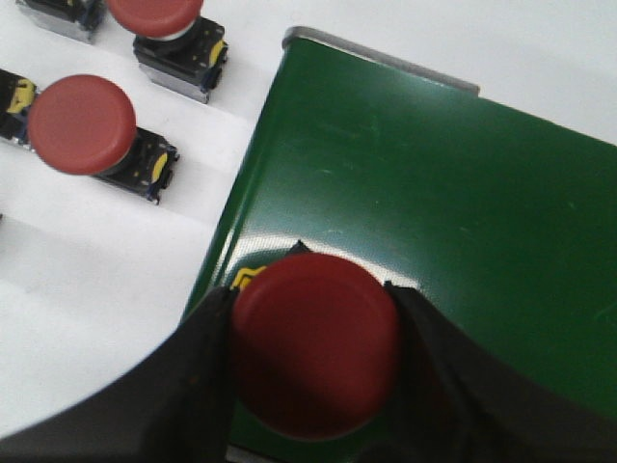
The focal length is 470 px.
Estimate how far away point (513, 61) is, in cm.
26.8
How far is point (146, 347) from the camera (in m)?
0.23
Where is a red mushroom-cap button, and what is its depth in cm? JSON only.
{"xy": [82, 125], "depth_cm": 17.3}
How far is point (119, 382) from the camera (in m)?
0.08
